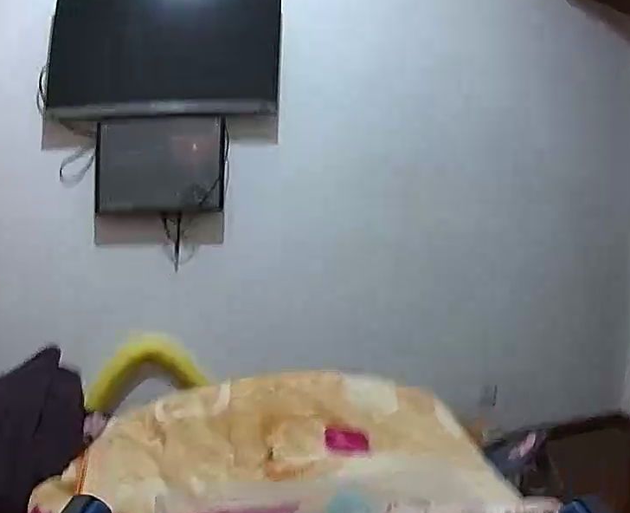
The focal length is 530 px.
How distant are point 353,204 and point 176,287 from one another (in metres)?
0.644

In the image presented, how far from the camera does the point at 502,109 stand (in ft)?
6.341

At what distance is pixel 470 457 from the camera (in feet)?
2.998

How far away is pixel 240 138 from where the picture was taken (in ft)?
5.532

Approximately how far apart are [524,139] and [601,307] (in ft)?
2.778

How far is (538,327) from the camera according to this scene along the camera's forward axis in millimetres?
2055

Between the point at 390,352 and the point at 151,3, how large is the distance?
1452mm

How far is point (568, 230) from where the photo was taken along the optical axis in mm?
2062

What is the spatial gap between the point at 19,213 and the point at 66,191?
17.0 centimetres

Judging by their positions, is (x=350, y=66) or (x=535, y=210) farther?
(x=535, y=210)

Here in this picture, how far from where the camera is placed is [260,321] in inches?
68.60

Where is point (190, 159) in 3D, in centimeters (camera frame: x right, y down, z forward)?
(-37.5, -30.3, 157.6)

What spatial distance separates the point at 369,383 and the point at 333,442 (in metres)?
0.202

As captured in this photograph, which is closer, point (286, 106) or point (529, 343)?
point (286, 106)

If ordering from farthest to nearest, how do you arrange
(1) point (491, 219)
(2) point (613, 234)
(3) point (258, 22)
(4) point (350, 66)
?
(2) point (613, 234) → (1) point (491, 219) → (4) point (350, 66) → (3) point (258, 22)

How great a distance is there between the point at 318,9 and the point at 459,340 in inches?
52.11

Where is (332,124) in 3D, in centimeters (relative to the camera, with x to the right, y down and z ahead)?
(5.7, -44.8, 176.1)

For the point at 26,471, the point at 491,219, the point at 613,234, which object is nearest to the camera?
the point at 26,471

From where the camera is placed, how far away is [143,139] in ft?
5.028

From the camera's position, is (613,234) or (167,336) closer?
(167,336)

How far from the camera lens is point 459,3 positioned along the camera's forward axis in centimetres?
185.8

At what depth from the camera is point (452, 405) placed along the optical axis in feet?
6.451

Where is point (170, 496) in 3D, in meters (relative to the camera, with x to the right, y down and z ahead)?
(-0.121, 0.192, 0.391)
